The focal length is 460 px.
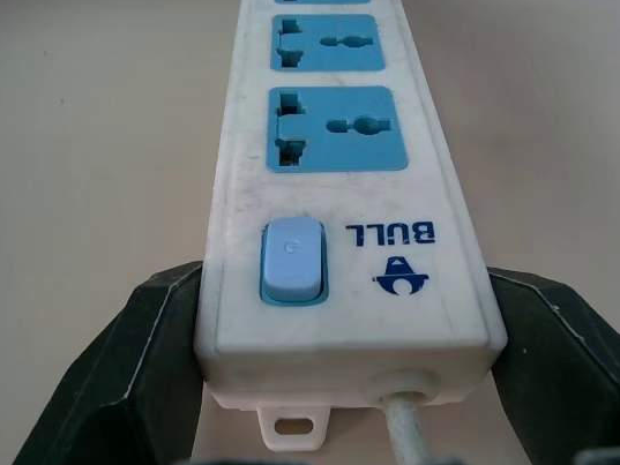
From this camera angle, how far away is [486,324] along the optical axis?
0.077 m

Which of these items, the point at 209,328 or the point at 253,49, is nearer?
the point at 209,328

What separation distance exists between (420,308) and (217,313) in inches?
1.38

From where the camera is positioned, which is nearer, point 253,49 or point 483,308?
point 483,308

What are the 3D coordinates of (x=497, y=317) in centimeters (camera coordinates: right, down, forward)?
(3.2, 1.5, 7.9)

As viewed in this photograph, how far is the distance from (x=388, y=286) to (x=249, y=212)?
0.102 feet

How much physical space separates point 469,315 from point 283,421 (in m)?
0.049

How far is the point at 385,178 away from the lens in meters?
0.098

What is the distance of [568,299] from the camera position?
0.072 meters

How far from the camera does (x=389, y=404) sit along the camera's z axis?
0.084m

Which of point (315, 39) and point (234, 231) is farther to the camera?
point (315, 39)

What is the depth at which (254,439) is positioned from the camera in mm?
106

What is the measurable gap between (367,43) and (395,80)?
1.9cm

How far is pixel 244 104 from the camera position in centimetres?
11.3

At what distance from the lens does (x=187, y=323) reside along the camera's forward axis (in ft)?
0.254

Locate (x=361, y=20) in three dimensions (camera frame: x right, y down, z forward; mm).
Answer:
(15, -62, 133)

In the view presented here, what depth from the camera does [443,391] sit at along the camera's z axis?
0.085 meters

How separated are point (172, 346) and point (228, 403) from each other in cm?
2.4

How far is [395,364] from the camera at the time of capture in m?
0.077

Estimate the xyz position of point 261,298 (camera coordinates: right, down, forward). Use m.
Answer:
(-0.009, 0.012, 0.080)
